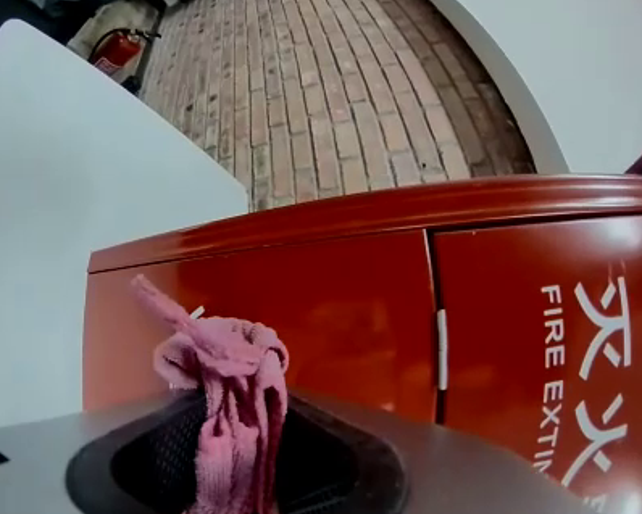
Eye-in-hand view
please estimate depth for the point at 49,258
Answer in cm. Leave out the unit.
13.3
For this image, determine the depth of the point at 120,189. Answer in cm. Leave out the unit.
22.8
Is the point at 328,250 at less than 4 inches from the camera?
No.
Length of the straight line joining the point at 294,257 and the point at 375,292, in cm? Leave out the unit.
4.4
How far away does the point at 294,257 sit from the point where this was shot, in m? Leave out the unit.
0.129
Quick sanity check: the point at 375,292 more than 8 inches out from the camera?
No.
